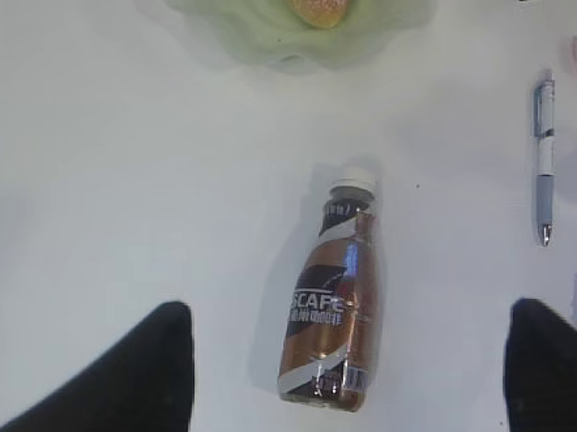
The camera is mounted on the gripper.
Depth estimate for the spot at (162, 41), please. 20.3 inches
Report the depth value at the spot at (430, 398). 18.0 inches
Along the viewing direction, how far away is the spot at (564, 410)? 3.6 inches
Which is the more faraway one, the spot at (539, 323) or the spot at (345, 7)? The spot at (345, 7)
